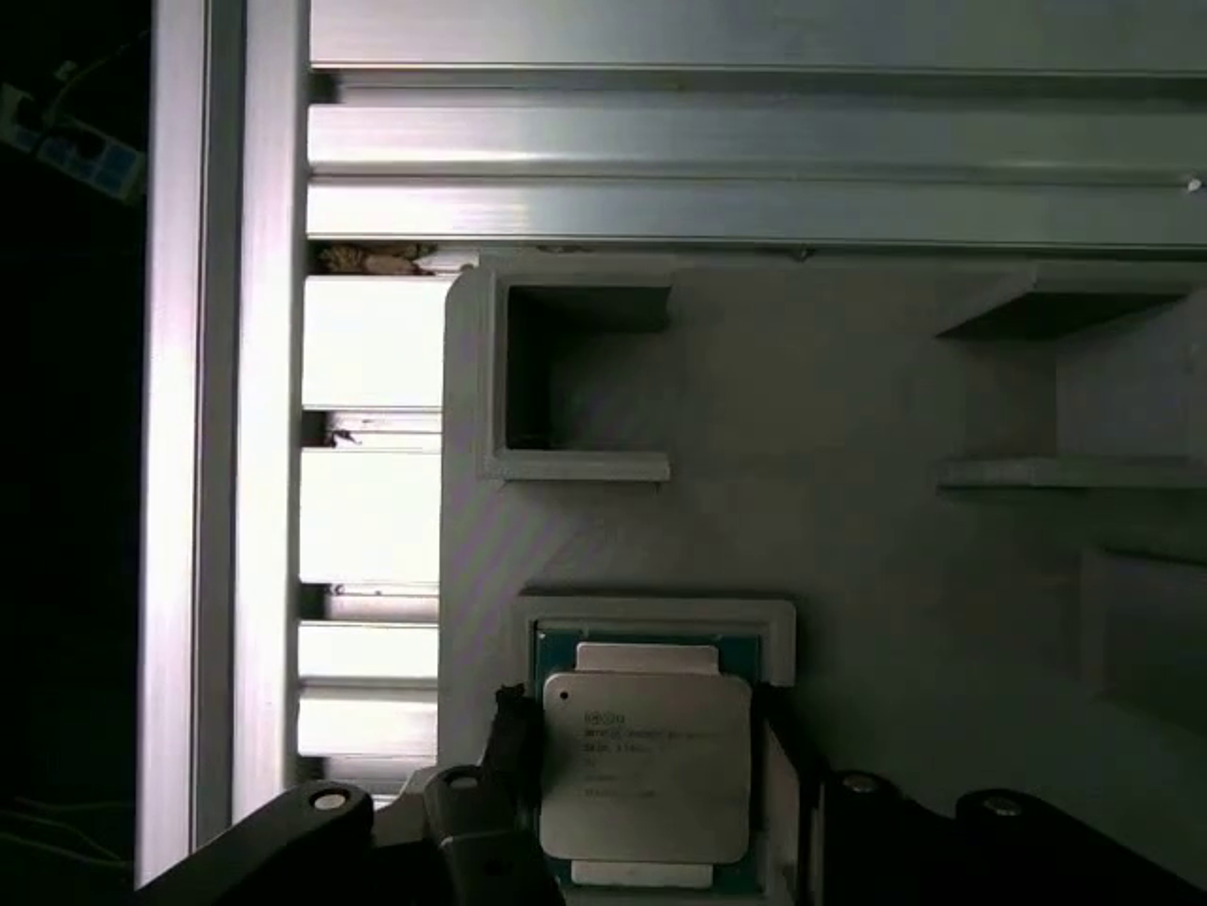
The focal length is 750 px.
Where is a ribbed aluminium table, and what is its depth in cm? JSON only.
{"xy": [755, 142], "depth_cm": 17.2}
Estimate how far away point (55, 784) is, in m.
1.009
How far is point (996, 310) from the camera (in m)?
0.141
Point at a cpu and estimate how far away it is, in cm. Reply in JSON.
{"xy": [645, 771], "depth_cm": 15.0}
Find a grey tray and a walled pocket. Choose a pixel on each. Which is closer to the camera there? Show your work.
Grey tray: pixel (849, 531), depth ≈ 16.3 cm
Walled pocket: pixel (576, 467), depth ≈ 12.7 cm
Depths: 12.7 < 16.3
Closer: walled pocket
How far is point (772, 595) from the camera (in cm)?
16.3
